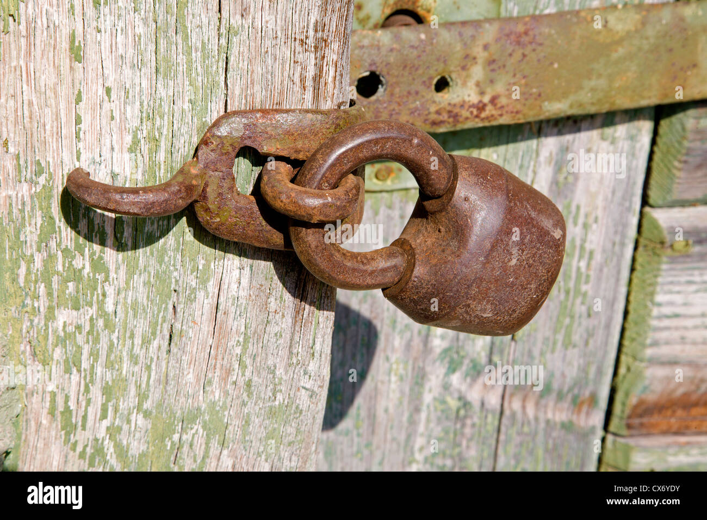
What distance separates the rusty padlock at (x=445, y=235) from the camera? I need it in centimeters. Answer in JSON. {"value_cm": 35.5}
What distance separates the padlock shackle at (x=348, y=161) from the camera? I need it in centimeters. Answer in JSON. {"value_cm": 32.6}
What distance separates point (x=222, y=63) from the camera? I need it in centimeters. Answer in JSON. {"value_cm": 33.0}
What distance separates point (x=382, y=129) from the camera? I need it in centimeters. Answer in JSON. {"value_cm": 33.0}
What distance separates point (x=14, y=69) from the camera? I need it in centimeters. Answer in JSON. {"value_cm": 31.7}
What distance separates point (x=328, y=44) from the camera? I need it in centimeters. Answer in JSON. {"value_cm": 34.3}
